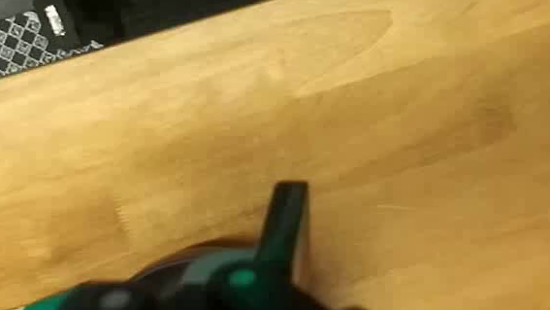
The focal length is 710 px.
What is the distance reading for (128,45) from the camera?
49.6 cm

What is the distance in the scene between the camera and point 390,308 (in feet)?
1.80

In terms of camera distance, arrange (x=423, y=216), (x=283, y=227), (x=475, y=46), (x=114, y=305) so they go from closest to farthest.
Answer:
(x=114, y=305) < (x=283, y=227) < (x=475, y=46) < (x=423, y=216)

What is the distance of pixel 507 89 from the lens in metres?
0.50

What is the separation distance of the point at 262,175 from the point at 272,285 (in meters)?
0.40

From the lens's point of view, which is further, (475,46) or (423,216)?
(423,216)

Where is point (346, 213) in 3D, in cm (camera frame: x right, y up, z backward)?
(5.4, -4.3, -52.8)

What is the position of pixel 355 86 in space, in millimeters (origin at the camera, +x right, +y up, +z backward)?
(58, 49, -503)

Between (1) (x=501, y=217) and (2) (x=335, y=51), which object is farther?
(1) (x=501, y=217)

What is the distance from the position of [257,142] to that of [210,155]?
1.37 inches

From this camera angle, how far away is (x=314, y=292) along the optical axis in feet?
1.79

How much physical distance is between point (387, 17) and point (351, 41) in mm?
30

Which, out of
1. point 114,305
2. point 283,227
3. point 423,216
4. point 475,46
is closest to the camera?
point 114,305

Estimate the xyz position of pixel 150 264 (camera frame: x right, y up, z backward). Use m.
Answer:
(-0.087, -0.079, -0.531)

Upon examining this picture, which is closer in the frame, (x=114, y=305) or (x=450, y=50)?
(x=114, y=305)

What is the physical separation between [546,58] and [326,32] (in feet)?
0.53

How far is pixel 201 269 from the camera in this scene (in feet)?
1.53

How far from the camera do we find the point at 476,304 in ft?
1.80

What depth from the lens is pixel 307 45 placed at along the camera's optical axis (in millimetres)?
495

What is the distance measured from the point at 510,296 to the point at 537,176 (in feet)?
0.33

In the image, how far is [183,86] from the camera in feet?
1.65

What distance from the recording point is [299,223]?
5.46 inches

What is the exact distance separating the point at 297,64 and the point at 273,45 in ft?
0.07
